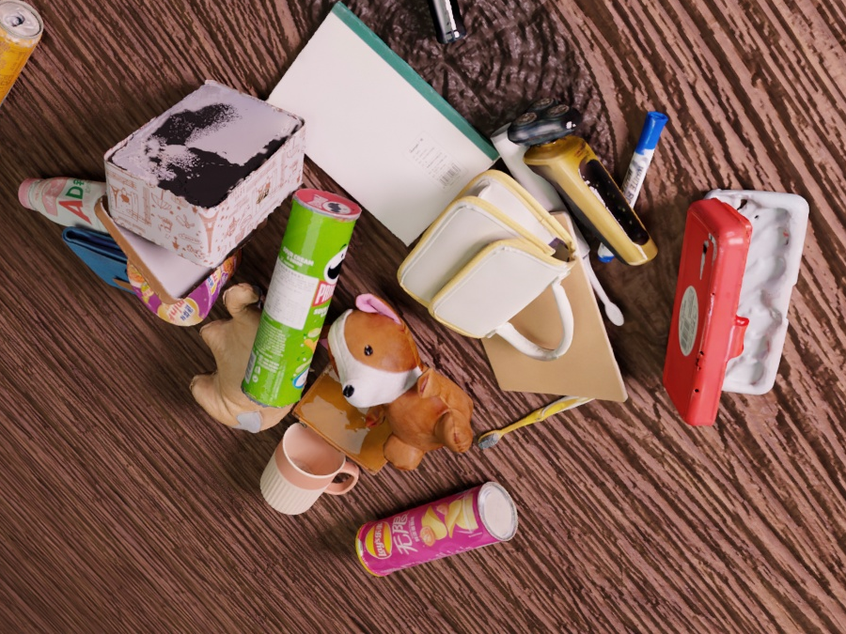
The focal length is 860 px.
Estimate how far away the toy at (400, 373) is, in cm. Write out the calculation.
Opposite edges: (343, 312), (464, 452)
Actual size parallel to the image plane: about 20.3 cm
Size in pixels = sqrt((464 - 343)^2 + (452 - 312)^2) = 185 px
Distance from the camera = focal length * actual size / size in pixels = 860 * 20.3 / 185 = 94.4 cm
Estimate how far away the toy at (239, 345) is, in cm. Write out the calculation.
Opposite edges: (225, 290), (266, 429)
Actual size parallel to the image plane: about 17.5 cm
Size in pixels = sqrt((266 - 225)^2 + (429 - 290)^2) = 145 px
Distance from the camera = focal length * actual size / size in pixels = 860 * 17.5 / 145 = 103.8 cm
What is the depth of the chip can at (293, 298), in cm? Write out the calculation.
Opposite edges: (331, 193), (261, 405)
Actual size parallel to the image plane: about 24.0 cm
Size in pixels = sqrt((331 - 261)^2 + (405 - 193)^2) = 223 px
Distance from the camera = focal length * actual size / size in pixels = 860 * 24.0 / 223 = 92.6 cm
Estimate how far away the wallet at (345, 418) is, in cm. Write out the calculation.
Opposite edges: (302, 396), (387, 462)
Actual size parallel to the image plane: about 13.0 cm
Size in pixels = sqrt((387 - 302)^2 + (462 - 396)^2) = 108 px
Distance from the camera = focal length * actual size / size in pixels = 860 * 13.0 / 108 = 103.5 cm
